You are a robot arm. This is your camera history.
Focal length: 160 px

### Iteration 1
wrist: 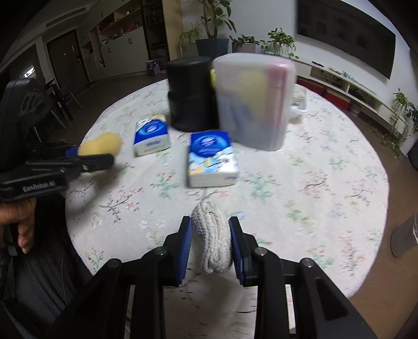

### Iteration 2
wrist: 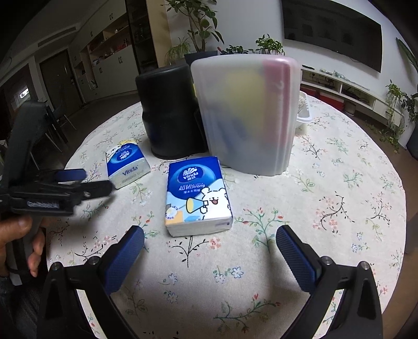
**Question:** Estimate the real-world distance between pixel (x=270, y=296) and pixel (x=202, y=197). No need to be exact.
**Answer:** 0.10 m

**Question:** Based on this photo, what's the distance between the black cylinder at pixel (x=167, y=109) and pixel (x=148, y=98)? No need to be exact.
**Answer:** 0.03 m

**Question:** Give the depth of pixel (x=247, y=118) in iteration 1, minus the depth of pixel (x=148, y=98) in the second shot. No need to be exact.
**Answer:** 0.04 m

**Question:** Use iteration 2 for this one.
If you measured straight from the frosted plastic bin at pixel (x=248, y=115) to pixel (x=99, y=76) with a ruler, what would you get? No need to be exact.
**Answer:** 3.98 m

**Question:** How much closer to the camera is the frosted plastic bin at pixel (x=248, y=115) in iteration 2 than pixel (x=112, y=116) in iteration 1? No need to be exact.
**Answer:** 0.19 m

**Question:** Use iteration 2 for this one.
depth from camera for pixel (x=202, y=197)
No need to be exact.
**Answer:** 0.13 m

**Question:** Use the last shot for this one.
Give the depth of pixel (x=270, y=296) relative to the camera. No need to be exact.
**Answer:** 0.09 m

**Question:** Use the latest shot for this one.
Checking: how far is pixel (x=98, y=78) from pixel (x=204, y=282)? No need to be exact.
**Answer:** 4.11 m

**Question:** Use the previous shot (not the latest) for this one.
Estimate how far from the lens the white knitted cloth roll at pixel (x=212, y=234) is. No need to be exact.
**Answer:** 0.10 m

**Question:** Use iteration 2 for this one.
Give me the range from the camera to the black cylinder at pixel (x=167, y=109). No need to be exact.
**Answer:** 0.16 m

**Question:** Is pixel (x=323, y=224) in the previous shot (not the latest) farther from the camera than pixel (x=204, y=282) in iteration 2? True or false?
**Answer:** True

